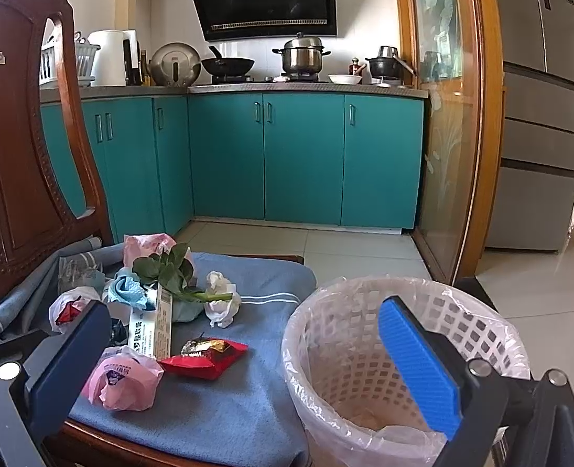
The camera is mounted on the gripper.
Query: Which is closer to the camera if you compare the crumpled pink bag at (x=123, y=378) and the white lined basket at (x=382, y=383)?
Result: The crumpled pink bag
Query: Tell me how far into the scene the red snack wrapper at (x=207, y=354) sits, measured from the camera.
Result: 31.0 cm
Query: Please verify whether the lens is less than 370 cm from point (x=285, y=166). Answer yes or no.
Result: Yes
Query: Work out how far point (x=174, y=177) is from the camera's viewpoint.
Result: 155.0 cm
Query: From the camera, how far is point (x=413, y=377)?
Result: 8.6 cm
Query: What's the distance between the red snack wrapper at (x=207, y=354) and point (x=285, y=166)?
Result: 145.0 cm
